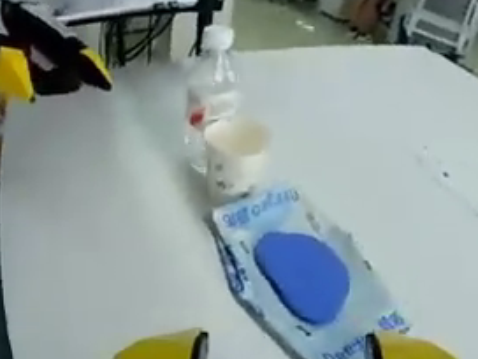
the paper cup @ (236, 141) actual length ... 8.8 cm.
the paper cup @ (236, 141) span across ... 6.2 cm.
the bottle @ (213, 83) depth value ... 38.3 cm.
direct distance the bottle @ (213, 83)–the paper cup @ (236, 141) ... 6.9 cm.
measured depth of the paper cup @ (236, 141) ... 37.8 cm.
